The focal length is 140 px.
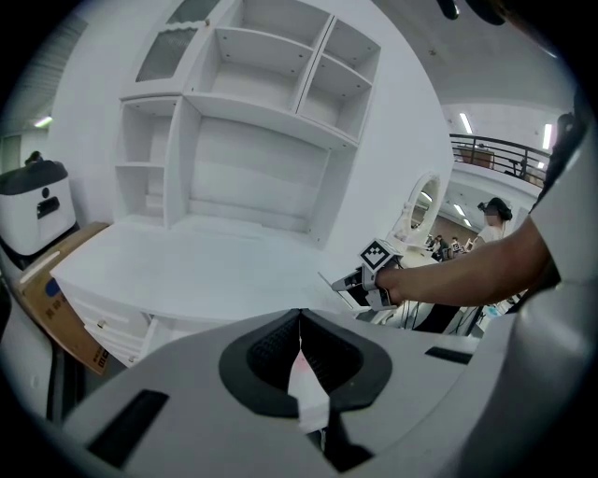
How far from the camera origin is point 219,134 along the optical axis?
0.537 meters

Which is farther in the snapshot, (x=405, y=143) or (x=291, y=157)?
(x=405, y=143)

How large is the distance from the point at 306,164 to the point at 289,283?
0.631m

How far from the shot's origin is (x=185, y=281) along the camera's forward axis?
292 mm

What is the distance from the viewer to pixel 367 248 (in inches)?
12.53

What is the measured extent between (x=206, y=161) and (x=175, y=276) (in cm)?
58.0

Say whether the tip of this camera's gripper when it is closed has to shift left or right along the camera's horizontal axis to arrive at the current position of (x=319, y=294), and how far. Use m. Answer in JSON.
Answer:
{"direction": "right", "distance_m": 0.055}

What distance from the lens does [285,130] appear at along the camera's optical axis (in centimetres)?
56.0

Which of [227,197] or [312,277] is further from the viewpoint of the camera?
[227,197]

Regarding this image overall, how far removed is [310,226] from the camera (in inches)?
33.72

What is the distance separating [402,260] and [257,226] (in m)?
1.050

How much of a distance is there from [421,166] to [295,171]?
47.92 inches

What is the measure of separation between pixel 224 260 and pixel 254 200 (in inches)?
16.59

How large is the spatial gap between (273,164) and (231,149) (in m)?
0.225

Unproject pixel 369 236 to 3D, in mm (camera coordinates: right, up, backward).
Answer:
(610, 28, -1126)

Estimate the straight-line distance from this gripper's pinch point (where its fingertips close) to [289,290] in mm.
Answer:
293

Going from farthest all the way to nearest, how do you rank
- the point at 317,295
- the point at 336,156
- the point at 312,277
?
the point at 336,156 > the point at 312,277 > the point at 317,295

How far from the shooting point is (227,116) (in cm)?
46.9

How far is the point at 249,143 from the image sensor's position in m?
0.597

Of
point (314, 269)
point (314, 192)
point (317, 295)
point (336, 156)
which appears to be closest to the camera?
point (317, 295)

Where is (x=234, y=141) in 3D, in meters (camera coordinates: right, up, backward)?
(-0.307, 0.484, -0.575)

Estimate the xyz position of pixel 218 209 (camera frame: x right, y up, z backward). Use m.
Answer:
(-0.422, 0.161, -0.681)

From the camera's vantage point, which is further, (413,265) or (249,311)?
(413,265)

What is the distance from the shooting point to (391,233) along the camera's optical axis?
1.168 metres

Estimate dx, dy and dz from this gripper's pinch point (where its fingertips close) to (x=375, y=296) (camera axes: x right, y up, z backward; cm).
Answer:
(16.8, -7.6, -17.6)

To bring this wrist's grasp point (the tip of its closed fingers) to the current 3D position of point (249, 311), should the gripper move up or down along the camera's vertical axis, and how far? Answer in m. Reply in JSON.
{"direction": "down", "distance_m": 0.107}

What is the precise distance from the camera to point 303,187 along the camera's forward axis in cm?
77.3
